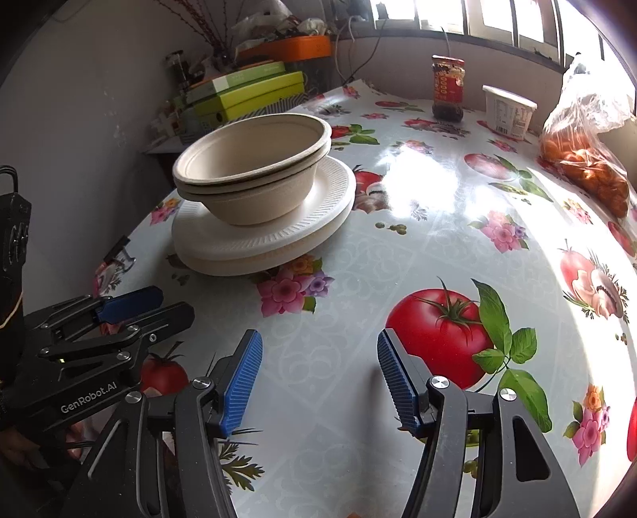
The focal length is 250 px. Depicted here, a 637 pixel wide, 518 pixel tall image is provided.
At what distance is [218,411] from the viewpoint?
0.218 ft

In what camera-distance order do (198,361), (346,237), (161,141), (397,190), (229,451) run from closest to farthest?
(229,451) → (198,361) → (346,237) → (397,190) → (161,141)

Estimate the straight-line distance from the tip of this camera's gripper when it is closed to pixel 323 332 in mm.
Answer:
13

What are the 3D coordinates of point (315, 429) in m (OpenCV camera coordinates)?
(-0.001, 0.081, 0.106)

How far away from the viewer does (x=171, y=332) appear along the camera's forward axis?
13.1 centimetres

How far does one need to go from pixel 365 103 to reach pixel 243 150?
1.409 ft

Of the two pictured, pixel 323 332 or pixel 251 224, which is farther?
pixel 251 224

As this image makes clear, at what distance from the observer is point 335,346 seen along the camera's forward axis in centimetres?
13.5

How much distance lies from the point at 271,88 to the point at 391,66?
357 millimetres

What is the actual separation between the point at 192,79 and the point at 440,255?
3.746ft

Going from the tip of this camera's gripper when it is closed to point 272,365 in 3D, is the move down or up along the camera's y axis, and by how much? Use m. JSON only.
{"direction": "down", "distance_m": 0.019}

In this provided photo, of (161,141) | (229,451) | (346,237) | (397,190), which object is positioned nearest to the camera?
(229,451)

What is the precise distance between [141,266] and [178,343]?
130 mm

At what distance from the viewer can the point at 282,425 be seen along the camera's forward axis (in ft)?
0.358

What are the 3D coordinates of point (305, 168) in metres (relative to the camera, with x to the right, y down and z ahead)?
(-0.008, -0.067, 0.152)

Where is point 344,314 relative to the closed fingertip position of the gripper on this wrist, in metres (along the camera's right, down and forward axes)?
(0.015, -0.010, 0.018)

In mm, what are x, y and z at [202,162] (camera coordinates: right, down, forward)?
(-106, -99, 191)

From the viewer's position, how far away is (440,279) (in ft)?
0.495

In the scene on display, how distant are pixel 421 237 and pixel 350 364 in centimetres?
11.1

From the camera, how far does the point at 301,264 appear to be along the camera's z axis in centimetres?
18.0

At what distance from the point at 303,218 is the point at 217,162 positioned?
10.9 cm

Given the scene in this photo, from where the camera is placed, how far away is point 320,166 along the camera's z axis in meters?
0.236

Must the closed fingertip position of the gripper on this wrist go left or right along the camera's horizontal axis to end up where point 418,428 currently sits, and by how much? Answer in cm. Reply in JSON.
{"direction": "right", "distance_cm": 3.1}

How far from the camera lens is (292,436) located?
0.104 meters

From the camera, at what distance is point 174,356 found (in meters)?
0.145

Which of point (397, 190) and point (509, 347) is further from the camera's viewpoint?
point (397, 190)

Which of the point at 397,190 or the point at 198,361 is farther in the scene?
the point at 397,190
